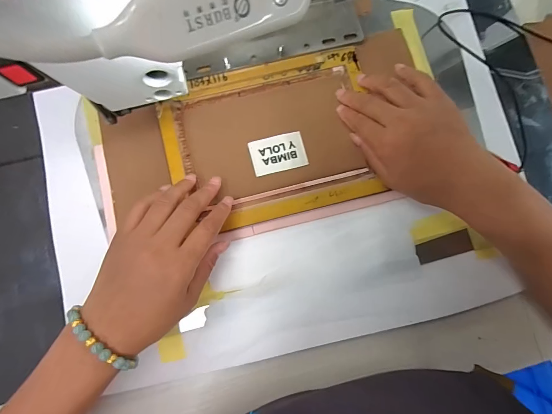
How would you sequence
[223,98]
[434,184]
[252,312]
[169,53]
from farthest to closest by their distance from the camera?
[223,98]
[252,312]
[434,184]
[169,53]

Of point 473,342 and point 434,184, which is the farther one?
point 473,342

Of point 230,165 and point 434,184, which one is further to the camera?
point 230,165

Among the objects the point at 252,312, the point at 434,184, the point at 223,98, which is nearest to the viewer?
the point at 434,184

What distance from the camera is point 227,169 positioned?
302 mm

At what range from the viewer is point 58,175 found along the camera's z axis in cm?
31.7

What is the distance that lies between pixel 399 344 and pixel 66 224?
1.238ft

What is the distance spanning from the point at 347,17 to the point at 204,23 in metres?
0.249

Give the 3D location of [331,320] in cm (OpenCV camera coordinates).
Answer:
(5.7, 11.7, 28.4)

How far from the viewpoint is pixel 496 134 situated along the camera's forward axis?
303 millimetres

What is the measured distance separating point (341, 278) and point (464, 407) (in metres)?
0.134

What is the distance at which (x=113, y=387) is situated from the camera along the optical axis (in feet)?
0.889

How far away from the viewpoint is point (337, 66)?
1.025ft

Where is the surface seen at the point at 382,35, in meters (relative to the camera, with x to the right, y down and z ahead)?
(0.127, -0.203, 0.327)

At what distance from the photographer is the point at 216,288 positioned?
28.5 cm

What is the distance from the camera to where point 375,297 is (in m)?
0.284

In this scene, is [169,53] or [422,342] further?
[422,342]

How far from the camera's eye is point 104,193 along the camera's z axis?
0.297 metres

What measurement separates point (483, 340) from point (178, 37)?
0.384m

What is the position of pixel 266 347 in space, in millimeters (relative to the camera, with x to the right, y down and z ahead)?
(-9, 140, 277)

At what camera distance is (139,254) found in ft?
0.703

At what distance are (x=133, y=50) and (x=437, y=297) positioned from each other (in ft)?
1.077

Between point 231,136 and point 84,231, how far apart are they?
0.672ft
